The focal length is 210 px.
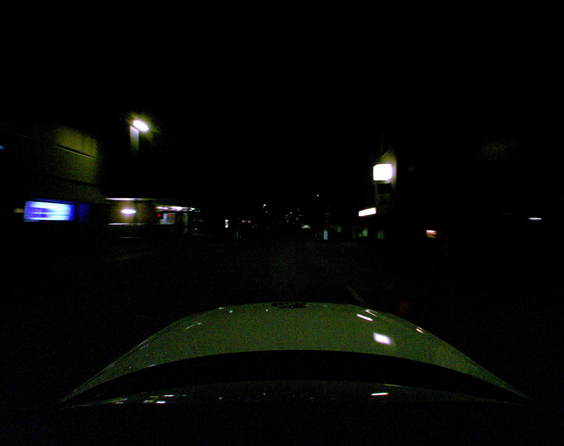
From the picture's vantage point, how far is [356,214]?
18.6 m

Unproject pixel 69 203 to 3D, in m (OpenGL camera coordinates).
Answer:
(-9.20, 0.74, -8.97)

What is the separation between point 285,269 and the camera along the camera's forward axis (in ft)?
23.3

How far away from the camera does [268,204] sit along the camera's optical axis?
43881 mm

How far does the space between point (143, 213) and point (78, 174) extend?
11.8 meters

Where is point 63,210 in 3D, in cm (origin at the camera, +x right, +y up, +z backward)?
(-929, 45, -880)

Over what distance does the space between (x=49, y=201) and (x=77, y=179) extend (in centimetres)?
134

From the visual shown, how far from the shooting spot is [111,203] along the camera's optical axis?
9890 mm

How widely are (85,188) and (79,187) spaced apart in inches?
10.9

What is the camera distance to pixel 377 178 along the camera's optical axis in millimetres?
13672

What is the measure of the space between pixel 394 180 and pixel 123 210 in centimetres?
2307

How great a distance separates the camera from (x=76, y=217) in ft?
33.0

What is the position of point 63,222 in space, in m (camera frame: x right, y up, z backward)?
(-10.61, -0.04, -10.08)

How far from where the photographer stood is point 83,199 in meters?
8.66

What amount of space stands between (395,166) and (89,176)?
48.6 feet

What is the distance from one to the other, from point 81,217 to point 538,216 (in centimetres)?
1631

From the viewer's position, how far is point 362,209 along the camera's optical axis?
16816 mm

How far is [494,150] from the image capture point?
4856 mm
